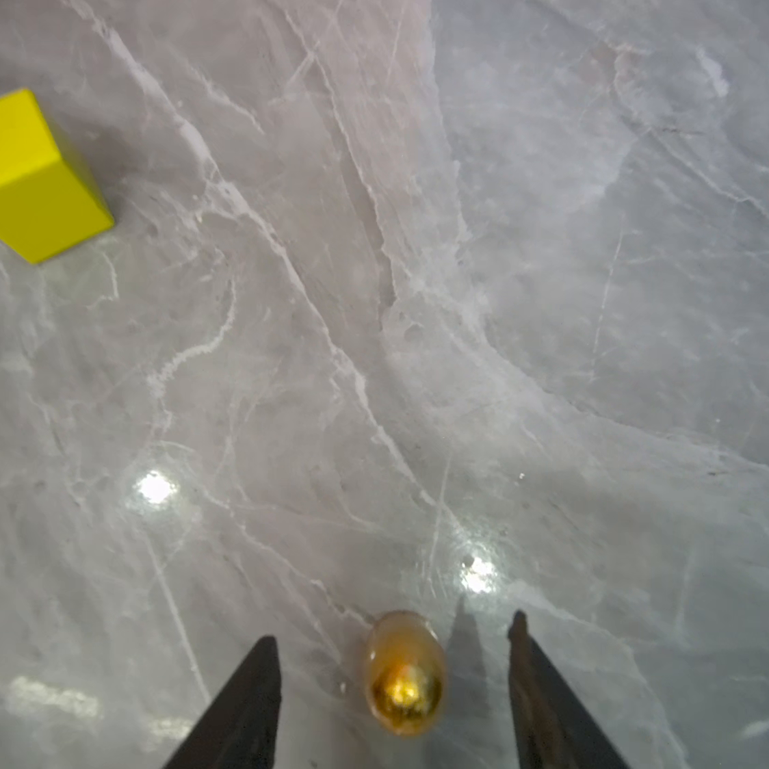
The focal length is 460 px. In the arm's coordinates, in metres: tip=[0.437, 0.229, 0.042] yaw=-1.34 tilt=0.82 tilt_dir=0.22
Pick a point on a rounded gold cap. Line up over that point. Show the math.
Rounded gold cap: pixel (403, 673)
Going straight down, the gripper lands at: (398, 661)
Error right in the picture ≈ 0.001 m
Error up in the picture ≈ -0.001 m
Picture right, in the arm's axes = (cos(yaw), sin(yaw)) = (cos(-1.34), sin(-1.34)) = (0.229, -0.973)
Picture up, in the arm's axes = (-sin(yaw), cos(yaw)) = (0.973, 0.229)
Move = error right × picture right + error up × picture up = 0.001 × (0.229, -0.973) + (-0.001) × (0.973, 0.229) = (-0.001, -0.001) m
New position = tip + move = (0.437, 0.229) + (-0.001, -0.001) = (0.436, 0.228) m
Distance to move = √((-0.001)² + (-0.001)²) = 0.001 m
Lined up before moving (within 0.02 m)? 0.001 < 0.02, so yes
